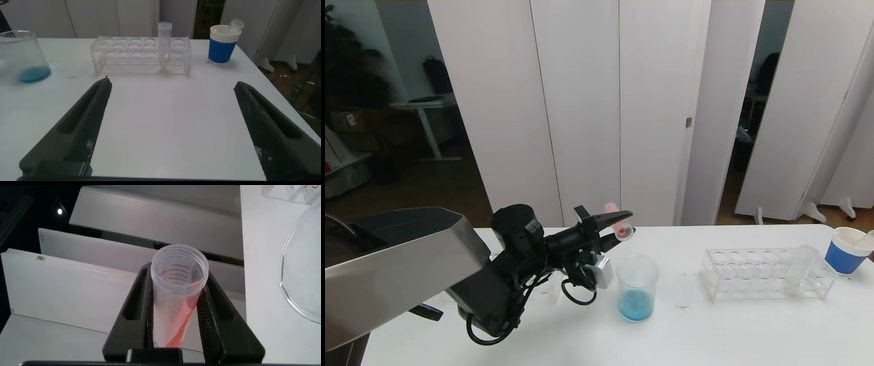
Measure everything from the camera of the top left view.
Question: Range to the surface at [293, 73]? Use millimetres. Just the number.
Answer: 1661

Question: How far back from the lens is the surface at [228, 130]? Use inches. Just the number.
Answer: 11.1

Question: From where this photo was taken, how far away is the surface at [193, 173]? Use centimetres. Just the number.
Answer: 22.8

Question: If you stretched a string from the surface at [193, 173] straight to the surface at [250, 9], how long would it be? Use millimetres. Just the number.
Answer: 1575

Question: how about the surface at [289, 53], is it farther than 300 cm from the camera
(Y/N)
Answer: N

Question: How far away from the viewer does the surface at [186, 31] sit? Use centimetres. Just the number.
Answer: 122.2

